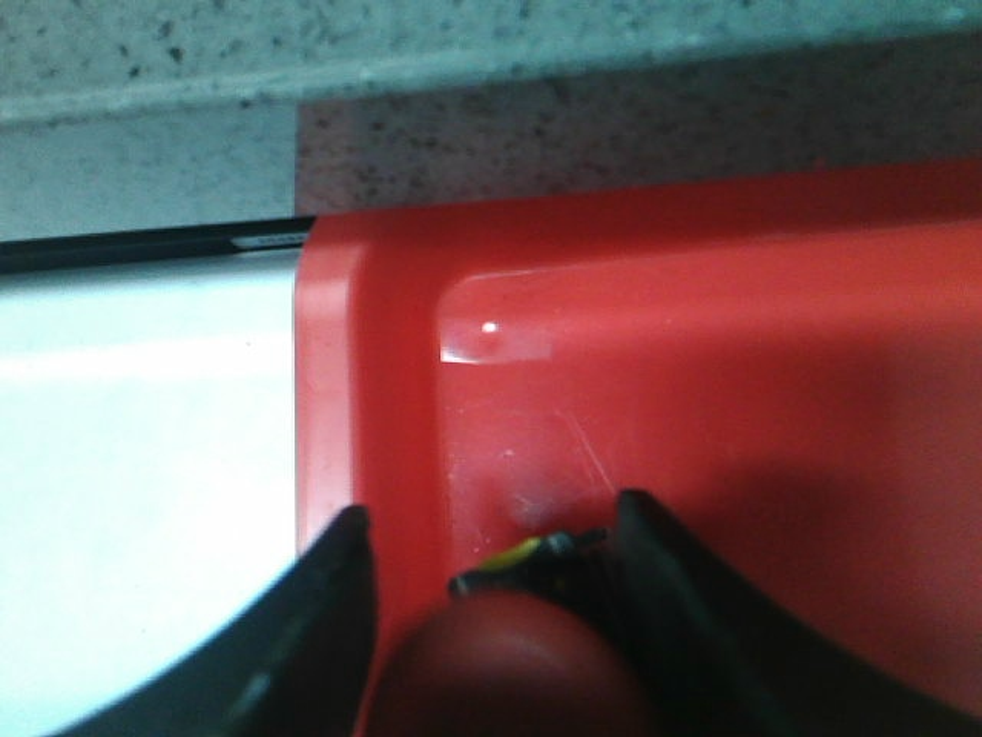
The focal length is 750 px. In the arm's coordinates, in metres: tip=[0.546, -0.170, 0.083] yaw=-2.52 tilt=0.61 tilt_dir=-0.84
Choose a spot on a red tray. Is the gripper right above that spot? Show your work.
Red tray: at (752, 352)
Where the gripper would land: (505, 558)
Offset right in the image ≈ 0.053 m
Offset up in the image ≈ 0.043 m
Image right, in the arm's axes = (cos(yaw), sin(yaw)) = (cos(-2.52), sin(-2.52)) = (-0.813, -0.582)
Image up, in the arm's axes = (-sin(yaw), cos(yaw)) = (0.582, -0.813)
Move = offset right × image right + offset up × image up = 0.053 × (-0.813, -0.582) + 0.043 × (0.582, -0.813) = (-0.018, -0.066) m
New position = tip + move = (0.546, -0.170) + (-0.018, -0.066) = (0.528, -0.236) m
Length of the move = √((-0.018)² + (-0.066)²) = 0.068 m
Lined up (within 0.02 m)? 0.068 ≥ 0.02, so no
